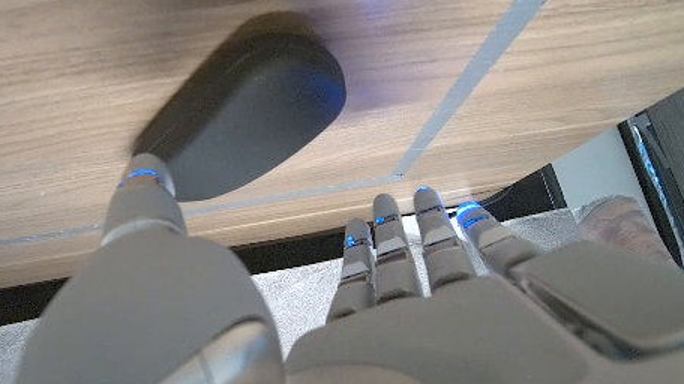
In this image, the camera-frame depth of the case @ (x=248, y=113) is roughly 15.7 cm.
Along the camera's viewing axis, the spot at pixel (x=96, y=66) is 14.5 cm out.
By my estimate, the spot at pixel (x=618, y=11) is 20.3 cm from the camera.
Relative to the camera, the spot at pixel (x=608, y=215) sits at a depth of 69.3 cm.
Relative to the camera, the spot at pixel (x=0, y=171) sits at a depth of 20.1 cm.
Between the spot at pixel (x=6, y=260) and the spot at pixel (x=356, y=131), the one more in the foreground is the spot at pixel (x=356, y=131).
